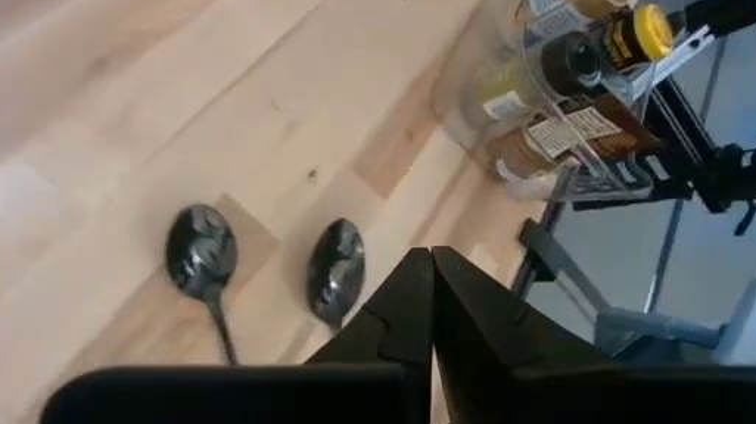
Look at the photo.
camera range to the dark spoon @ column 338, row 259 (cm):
29.8
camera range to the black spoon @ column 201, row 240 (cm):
25.5
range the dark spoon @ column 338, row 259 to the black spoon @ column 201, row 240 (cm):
8.3
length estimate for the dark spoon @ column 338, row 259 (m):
0.070
